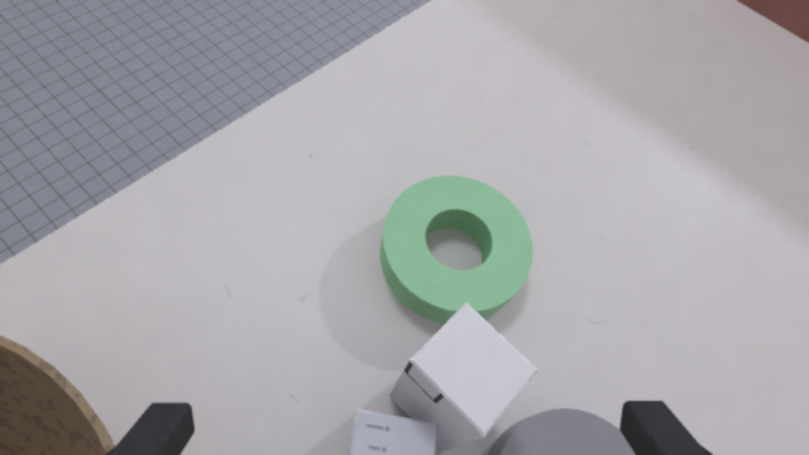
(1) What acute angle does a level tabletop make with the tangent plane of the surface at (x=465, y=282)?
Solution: about 0 degrees
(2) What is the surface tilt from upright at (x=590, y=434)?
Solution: about 90 degrees
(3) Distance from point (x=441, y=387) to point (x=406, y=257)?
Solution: about 3.1 inches
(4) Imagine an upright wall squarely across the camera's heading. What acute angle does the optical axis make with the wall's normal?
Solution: about 61 degrees
